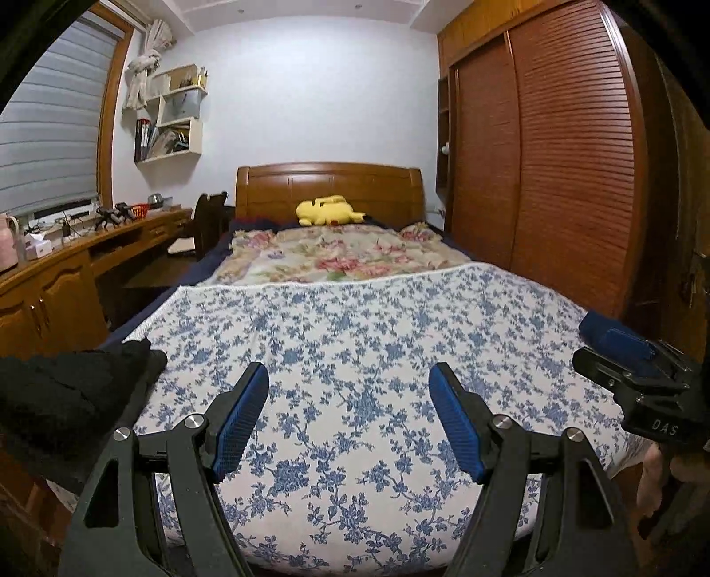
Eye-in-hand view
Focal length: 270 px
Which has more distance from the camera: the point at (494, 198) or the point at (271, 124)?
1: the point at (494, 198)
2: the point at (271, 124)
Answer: 2
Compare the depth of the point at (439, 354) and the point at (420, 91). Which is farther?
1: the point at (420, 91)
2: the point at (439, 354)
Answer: 1
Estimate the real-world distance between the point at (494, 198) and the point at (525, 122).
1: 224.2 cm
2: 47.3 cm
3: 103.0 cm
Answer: 2
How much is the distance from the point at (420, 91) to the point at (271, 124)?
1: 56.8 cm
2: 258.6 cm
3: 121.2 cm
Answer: 3
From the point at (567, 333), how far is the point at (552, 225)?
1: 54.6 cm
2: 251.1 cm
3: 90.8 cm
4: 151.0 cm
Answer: 1
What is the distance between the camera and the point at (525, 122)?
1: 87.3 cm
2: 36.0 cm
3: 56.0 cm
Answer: 1
